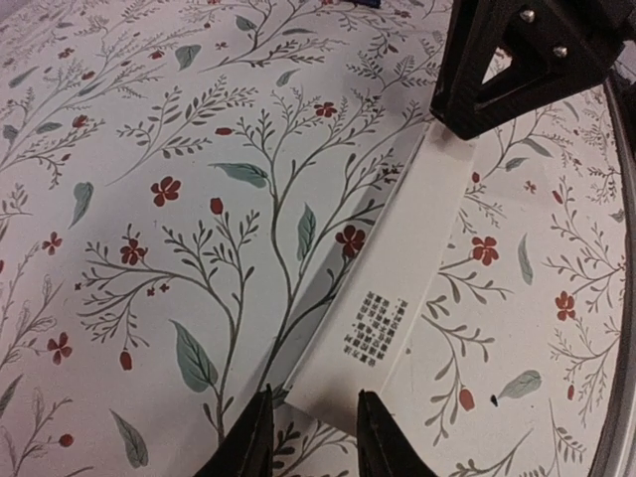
Prompt: Along the viewing direction, how far away is the surface at (27, 304)? Answer in a sentence.
Response: The surface at (27, 304) appears at a camera distance of 12.2 cm.

Prompt: Figure out whether the surface at (479, 447) or the surface at (285, 134) is nearer the camera. Answer in a sentence.
Response: Looking at the surface at (285, 134) and the surface at (479, 447), what sits nearer the lens is the surface at (479, 447).

Prompt: Find the depth of the surface at (253, 368). Answer in a sentence.
Response: The surface at (253, 368) appears at a camera distance of 12.7 cm.

Prompt: Tell me the distance from the viewpoint to the surface at (587, 56). Answer in a sentence.
Response: The camera is separated from the surface at (587, 56) by 9.5 cm.

Prompt: Say how far the surface at (592, 391) is from the surface at (285, 134). Answer in a sentence.
Response: The distance of the surface at (592, 391) from the surface at (285, 134) is about 23.1 cm.

Prompt: What depth does the camera see the surface at (592, 391) at? Answer in a sentence.
Response: Relative to the camera, the surface at (592, 391) sits at a depth of 13.2 cm.

Prompt: Compute the depth of the surface at (197, 254) in camera coordinates. Answer in a sentence.
Response: The surface at (197, 254) sits 14.6 cm from the camera.

Prompt: Between the surface at (587, 56) and the surface at (253, 368), what's the distance? Answer in a sentence.
Response: The distance from the surface at (587, 56) to the surface at (253, 368) is 19.0 cm.

